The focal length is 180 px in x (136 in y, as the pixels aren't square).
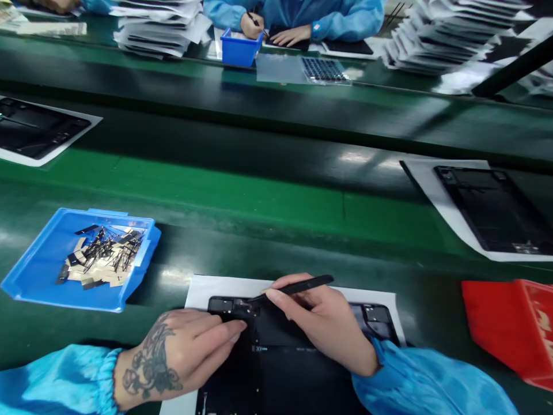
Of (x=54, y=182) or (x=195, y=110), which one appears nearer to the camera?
(x=54, y=182)

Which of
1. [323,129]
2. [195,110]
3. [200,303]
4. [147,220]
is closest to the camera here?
[147,220]

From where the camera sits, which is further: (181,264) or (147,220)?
(181,264)

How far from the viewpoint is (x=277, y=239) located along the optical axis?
0.303 metres

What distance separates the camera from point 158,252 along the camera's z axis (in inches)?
9.34

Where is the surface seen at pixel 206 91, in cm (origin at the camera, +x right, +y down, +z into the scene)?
(-24.2, -53.8, 58.9)

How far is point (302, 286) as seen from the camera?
8.64 inches

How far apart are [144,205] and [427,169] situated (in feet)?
1.985

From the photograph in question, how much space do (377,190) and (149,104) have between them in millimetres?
565

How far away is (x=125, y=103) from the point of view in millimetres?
344

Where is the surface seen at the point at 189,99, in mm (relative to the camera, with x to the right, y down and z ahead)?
(-295, -495, 569)

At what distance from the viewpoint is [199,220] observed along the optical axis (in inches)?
10.94

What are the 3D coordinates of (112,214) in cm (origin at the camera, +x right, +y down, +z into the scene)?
(-20.2, 1.2, 18.3)

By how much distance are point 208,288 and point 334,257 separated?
0.200 metres

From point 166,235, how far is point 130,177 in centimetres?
17.3

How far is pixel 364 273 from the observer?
326 mm

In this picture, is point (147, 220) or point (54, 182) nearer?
point (147, 220)

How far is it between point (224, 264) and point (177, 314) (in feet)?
0.312

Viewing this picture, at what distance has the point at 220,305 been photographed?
227 millimetres

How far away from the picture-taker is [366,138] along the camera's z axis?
0.523m

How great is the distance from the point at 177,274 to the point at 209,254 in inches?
2.24

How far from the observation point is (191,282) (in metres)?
0.231

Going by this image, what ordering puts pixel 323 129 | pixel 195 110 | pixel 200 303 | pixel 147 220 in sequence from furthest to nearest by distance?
pixel 323 129 → pixel 195 110 → pixel 200 303 → pixel 147 220
